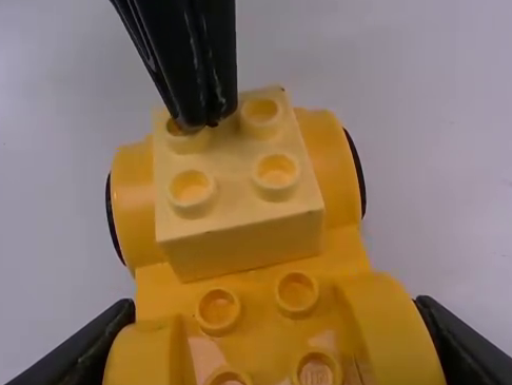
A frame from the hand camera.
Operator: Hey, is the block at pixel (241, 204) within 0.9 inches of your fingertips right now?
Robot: No
